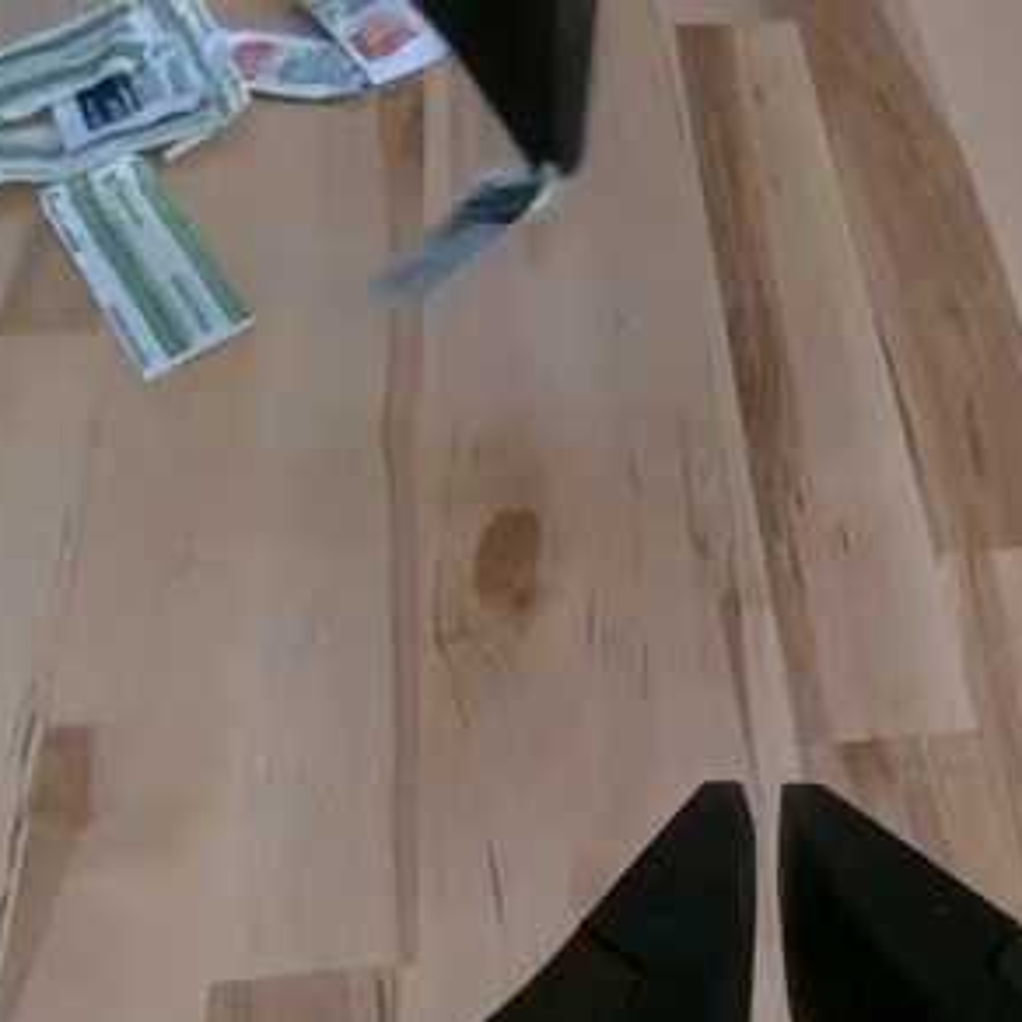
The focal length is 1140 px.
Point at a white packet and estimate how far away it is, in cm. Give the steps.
Location: (292, 68)
Endpoints: (236, 66), (355, 66)
Apparent size = 355 − 236 = 119 px
Real size ≈ 4.1 cm
Depth = focal length × real size ÷ apparent size = 1140 × 4.1 ÷ 119 = 39.3 cm
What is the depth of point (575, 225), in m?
0.353
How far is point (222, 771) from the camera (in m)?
0.262
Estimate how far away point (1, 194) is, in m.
0.356
